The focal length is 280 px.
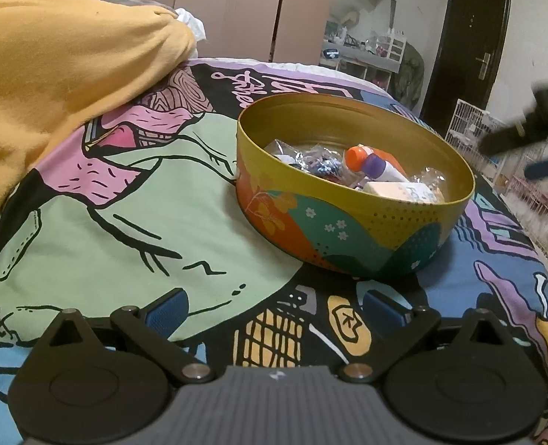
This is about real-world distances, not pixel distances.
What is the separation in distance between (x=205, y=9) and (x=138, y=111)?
1.86m

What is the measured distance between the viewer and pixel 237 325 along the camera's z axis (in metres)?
0.18

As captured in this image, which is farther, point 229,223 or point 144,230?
point 229,223

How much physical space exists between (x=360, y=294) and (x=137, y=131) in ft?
1.22

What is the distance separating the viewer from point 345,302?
20.6 centimetres

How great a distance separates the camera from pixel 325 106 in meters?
0.38

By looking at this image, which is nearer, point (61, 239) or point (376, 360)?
point (376, 360)

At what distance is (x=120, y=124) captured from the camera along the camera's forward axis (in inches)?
14.49

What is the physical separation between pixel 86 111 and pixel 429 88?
3.18 meters

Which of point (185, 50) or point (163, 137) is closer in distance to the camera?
point (163, 137)

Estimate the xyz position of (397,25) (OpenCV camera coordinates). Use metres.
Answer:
(1.326, -2.140, 2.205)

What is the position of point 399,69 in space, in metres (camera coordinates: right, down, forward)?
(1.303, -1.601, 2.358)

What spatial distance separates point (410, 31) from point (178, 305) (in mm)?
3392

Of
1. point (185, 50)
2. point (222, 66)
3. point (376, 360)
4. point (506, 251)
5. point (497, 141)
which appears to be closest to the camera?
point (376, 360)

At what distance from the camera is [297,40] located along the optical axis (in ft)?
6.01

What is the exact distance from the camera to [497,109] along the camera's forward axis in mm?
1586

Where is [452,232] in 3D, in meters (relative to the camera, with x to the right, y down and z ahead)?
(0.221, 0.012, 0.292)

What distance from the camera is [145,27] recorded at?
1.313ft

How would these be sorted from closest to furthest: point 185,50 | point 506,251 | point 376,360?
point 376,360 → point 506,251 → point 185,50

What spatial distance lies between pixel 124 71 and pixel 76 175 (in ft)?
0.81

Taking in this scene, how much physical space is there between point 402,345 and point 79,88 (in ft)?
1.56

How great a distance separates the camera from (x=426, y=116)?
2537 millimetres

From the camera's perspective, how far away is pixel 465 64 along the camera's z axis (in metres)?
1.83
